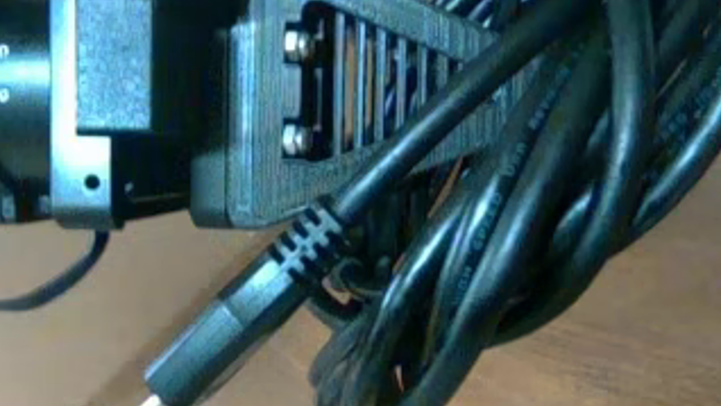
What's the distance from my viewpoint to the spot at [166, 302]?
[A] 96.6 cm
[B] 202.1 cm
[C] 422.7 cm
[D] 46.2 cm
A
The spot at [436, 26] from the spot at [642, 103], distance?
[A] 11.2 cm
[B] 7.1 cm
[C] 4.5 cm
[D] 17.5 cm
B
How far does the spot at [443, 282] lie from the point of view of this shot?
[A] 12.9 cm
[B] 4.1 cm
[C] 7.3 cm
A
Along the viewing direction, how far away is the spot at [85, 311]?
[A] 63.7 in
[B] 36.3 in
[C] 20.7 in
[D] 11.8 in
B
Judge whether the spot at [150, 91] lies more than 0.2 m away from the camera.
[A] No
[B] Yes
A
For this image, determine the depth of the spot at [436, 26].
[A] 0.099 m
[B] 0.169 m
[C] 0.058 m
B
